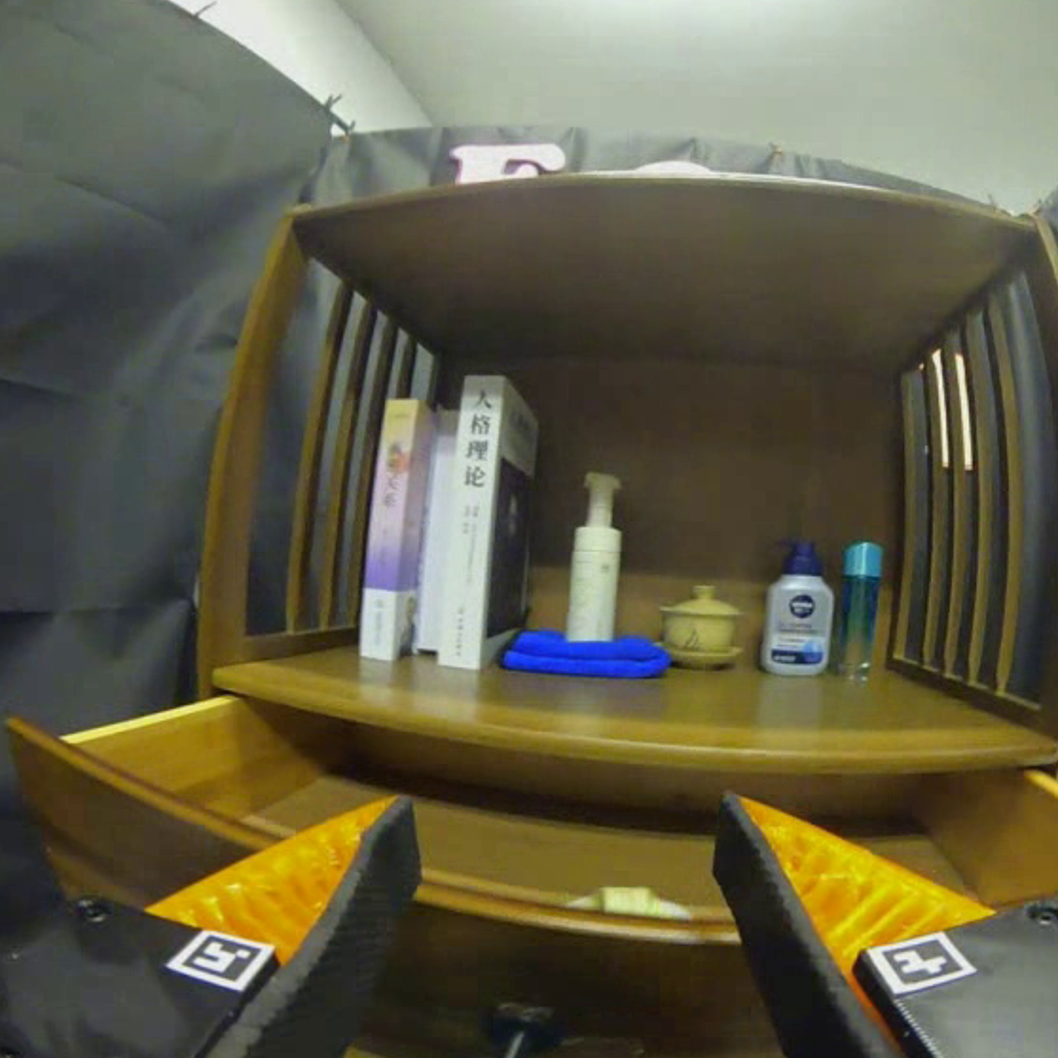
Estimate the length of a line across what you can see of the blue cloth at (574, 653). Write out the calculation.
Physical span ≈ 13.4 cm
Opposite edges: (509, 649), (668, 661)
Span in pixels = √((668 - 509)² + (661 - 649)²) = 159 px
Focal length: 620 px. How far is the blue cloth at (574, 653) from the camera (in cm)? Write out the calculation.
Distance from the camera = focal length × physical span / span in pixels = 620 × 13.4 / 159 = 52.3 cm
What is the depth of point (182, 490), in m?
0.847
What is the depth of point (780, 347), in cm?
59.9
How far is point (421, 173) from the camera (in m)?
1.194
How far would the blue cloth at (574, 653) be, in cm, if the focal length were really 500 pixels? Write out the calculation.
Distance from the camera = focal length × physical span / span in pixels = 500 × 13.4 / 159 = 42.1 cm
